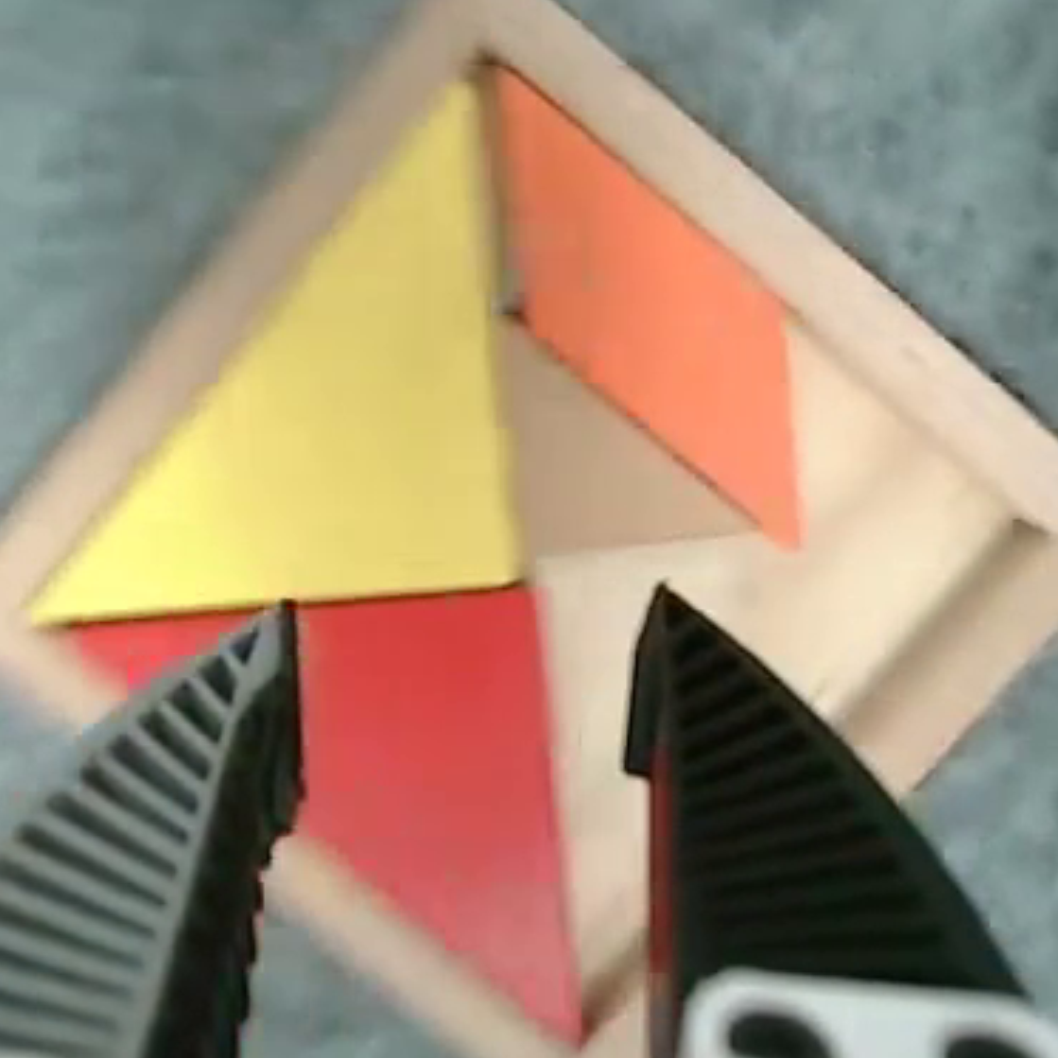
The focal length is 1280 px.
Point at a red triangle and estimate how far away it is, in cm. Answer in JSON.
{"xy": [432, 772], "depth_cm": 18.4}
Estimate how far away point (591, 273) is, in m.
0.17
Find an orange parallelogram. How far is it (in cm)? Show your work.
Pixel: (653, 290)
Endpoints: (584, 380), (707, 236)
Span in pixels = √((707 − 584)² + (380 − 236)²) = 189 px
Actual span ≈ 2.6 cm
Depth = focal length × actual span ÷ span in pixels = 1280 × 2.6 ÷ 189 = 17.6 cm
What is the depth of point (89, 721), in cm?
18.5
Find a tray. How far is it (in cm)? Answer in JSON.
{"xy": [903, 563], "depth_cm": 18.4}
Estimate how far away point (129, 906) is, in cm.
8.7
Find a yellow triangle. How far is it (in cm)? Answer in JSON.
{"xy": [347, 432], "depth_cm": 17.8}
